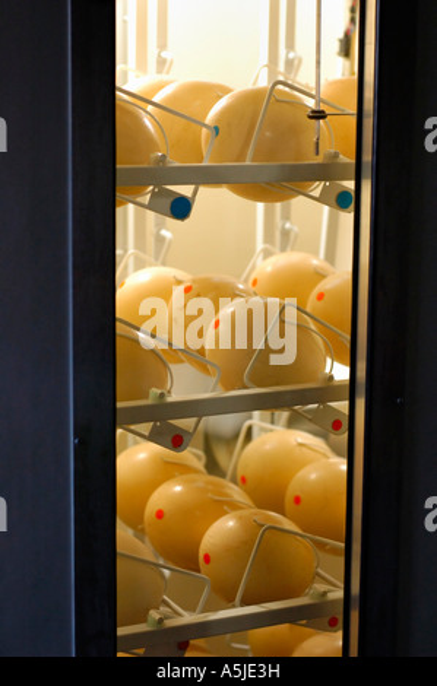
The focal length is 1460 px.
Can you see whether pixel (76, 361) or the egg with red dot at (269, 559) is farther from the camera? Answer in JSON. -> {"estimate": "egg with red dot at (269, 559)"}
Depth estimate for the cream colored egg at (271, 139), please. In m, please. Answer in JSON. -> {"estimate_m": 1.58}
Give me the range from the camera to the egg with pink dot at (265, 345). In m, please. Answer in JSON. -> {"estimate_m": 1.60}
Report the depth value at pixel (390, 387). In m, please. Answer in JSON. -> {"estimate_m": 1.50}
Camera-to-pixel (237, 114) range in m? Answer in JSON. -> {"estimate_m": 1.58}
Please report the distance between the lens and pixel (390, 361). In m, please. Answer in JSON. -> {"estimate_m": 1.49}
